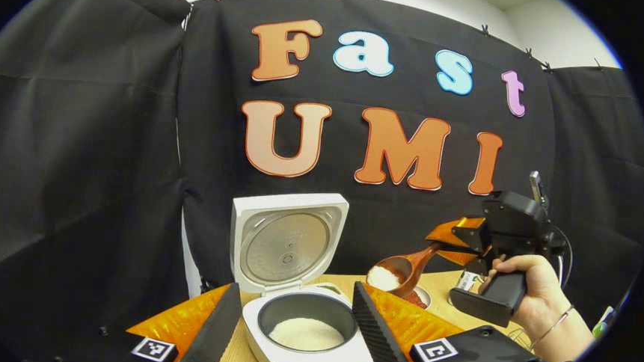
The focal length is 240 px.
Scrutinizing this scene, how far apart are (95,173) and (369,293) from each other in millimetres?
706

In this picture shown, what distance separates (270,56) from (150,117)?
20.57 inches

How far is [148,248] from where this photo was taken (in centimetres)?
65.8

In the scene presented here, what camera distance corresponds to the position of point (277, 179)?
0.907 m

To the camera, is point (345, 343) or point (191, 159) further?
point (191, 159)

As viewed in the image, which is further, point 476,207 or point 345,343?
point 476,207

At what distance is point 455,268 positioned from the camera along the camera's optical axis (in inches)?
38.30

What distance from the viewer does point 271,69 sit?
816mm

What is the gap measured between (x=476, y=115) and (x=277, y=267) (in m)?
1.011

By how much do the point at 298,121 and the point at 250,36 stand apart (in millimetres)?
477

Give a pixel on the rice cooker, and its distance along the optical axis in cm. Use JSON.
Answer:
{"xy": [307, 352], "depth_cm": 31.9}

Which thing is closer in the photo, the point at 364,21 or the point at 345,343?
the point at 345,343

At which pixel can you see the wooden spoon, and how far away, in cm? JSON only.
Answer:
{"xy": [405, 270], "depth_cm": 32.3}

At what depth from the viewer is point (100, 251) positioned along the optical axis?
0.424 meters

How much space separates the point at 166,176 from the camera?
2.566 feet

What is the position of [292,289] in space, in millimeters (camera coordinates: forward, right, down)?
(507, -64, 291)

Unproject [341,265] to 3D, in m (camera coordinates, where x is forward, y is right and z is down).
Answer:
(0.965, 0.090, 0.407)

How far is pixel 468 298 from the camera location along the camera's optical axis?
165 millimetres

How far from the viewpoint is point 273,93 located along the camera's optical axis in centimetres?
83.7
